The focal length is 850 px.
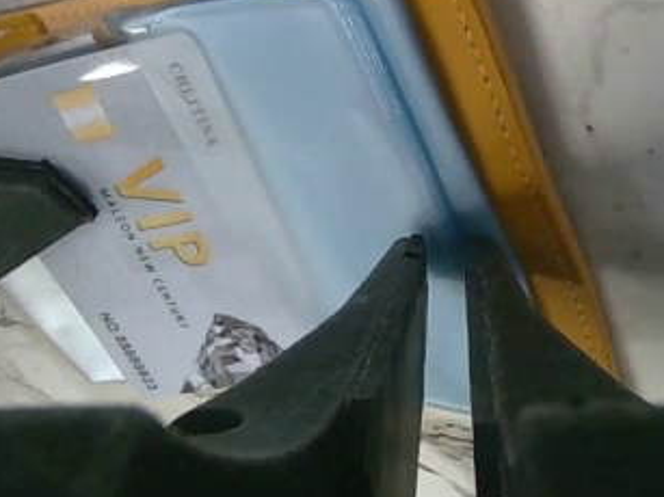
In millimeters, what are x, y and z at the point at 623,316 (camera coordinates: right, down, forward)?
(52, 13, 149)

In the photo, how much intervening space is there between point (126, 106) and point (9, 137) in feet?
0.091

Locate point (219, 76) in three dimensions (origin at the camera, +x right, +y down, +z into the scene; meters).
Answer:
(-0.019, -0.030, 0.149)

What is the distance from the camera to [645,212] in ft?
0.429

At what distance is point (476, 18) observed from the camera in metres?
0.120

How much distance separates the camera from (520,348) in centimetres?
9.4

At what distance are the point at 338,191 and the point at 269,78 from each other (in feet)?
0.077

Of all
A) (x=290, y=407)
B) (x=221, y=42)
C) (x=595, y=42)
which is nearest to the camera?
(x=290, y=407)

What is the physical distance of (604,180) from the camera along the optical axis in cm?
13.2

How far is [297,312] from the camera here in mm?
185

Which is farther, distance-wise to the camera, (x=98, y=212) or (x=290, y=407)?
(x=98, y=212)

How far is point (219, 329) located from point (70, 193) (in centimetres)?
4.5

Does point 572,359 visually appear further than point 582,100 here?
No

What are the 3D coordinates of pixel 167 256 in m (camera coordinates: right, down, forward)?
(-0.034, 0.001, 0.187)

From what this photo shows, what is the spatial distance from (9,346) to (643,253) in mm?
260

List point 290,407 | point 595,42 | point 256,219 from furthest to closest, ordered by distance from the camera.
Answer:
point 256,219 > point 595,42 > point 290,407

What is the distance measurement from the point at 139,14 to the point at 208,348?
0.274ft

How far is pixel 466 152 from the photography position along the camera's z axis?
0.135 meters

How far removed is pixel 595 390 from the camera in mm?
82

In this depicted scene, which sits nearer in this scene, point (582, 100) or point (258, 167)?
point (582, 100)

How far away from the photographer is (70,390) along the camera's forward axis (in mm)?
330

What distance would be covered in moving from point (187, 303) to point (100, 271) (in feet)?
0.067

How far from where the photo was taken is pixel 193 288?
192 mm
